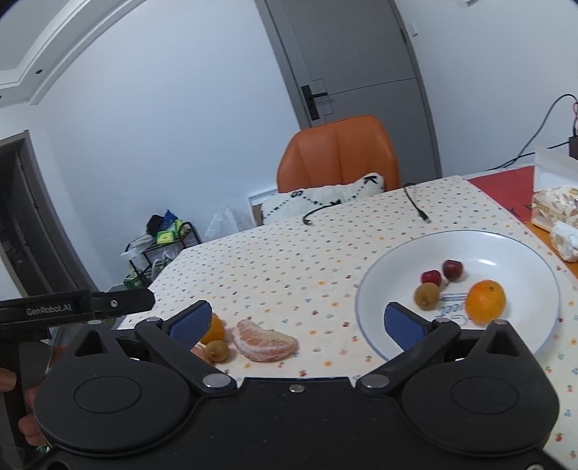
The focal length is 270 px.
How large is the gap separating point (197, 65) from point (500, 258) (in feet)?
6.430

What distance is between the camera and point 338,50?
55.39 inches

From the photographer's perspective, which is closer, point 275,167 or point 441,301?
point 441,301

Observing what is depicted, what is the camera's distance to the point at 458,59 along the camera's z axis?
919 millimetres

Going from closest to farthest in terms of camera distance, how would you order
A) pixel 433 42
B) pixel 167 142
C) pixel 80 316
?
pixel 80 316
pixel 433 42
pixel 167 142

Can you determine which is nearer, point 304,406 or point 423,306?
point 304,406

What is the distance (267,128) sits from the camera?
1685 millimetres

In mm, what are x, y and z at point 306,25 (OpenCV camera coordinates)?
(59, -1371, 1335)

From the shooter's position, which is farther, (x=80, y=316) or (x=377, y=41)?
(x=377, y=41)

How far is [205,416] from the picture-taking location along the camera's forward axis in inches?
1.73

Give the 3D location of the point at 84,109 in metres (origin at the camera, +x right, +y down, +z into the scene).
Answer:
(-1.834, -1.119, 1.581)

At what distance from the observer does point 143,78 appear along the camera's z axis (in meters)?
1.512

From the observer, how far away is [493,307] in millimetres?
187

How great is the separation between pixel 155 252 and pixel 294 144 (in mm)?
1489

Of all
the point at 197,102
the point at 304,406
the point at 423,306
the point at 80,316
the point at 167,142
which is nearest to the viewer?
the point at 304,406

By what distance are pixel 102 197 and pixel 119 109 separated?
810 millimetres

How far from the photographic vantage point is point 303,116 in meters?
1.623

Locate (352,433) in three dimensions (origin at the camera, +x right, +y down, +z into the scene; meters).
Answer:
(0.011, 0.037, 0.041)

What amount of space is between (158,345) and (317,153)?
3.325ft

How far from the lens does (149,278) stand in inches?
80.63

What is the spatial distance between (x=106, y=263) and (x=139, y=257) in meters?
0.730

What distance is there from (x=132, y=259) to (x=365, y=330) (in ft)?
7.440

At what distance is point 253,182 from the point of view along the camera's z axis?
1.856 metres
